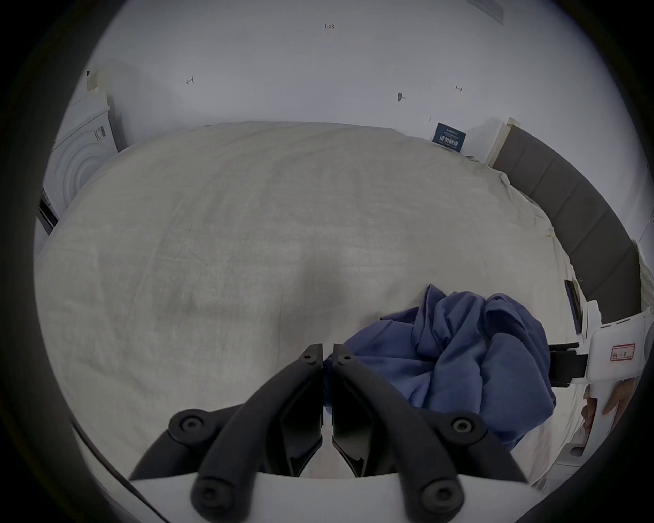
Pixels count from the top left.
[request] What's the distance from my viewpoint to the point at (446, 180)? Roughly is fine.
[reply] 16 inches.
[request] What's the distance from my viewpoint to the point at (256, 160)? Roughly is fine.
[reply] 14 inches.
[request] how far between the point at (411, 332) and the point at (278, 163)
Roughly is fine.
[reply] 15 inches.
